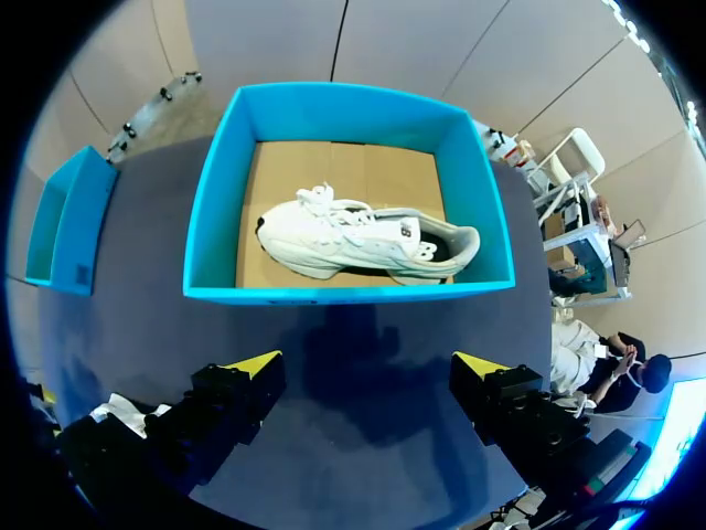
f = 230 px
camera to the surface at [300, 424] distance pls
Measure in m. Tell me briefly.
Looks like 0.291 metres.
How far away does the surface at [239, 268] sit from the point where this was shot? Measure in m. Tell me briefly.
Close to 0.312 metres.
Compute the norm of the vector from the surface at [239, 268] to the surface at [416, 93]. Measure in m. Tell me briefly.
Approximately 1.697 metres.
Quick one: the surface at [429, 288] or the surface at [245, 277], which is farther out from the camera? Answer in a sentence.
The surface at [245, 277] is further away.
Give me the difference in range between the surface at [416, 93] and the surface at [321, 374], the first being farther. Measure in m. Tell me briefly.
Around 0.974 metres, I think.
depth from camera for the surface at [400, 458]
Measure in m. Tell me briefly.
Close to 0.309 metres.
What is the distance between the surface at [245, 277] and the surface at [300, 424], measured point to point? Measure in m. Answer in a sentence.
I'd say 0.240 metres.
